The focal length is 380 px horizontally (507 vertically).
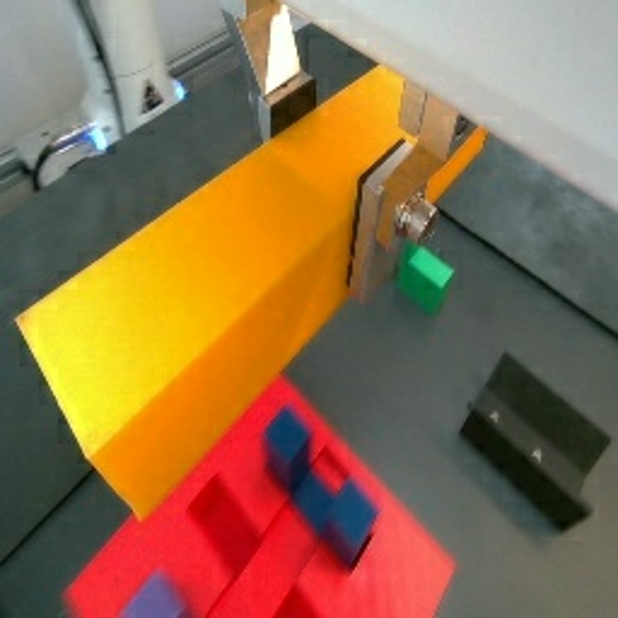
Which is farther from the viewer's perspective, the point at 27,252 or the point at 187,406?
the point at 27,252

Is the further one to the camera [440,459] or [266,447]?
[440,459]

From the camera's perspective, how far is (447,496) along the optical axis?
0.397 m

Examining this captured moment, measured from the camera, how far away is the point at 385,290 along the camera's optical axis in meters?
0.527

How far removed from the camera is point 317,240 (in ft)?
0.400

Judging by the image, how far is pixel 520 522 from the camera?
385 mm

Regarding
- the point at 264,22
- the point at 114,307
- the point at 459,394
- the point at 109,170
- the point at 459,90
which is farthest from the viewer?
the point at 459,394

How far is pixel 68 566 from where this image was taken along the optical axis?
1.191 feet

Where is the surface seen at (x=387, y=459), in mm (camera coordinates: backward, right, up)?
(-415, 94, -122)

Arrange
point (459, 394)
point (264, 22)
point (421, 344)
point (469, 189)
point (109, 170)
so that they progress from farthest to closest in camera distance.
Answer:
1. point (469, 189)
2. point (421, 344)
3. point (459, 394)
4. point (109, 170)
5. point (264, 22)

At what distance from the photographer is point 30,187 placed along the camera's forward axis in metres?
0.675

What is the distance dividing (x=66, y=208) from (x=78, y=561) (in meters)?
0.264

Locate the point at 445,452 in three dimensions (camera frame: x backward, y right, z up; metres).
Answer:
(-0.419, 0.160, -0.118)

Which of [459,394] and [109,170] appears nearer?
[109,170]

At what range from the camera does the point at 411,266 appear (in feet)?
1.617

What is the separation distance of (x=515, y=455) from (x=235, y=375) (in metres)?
0.364

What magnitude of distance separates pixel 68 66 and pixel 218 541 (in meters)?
0.744

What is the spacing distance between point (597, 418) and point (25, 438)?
62.1 centimetres

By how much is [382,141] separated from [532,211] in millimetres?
489

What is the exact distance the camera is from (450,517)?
15.21 inches

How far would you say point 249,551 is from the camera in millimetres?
356

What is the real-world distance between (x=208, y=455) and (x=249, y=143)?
0.997 ft

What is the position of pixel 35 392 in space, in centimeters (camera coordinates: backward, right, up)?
(-37.1, -26.4, -6.0)
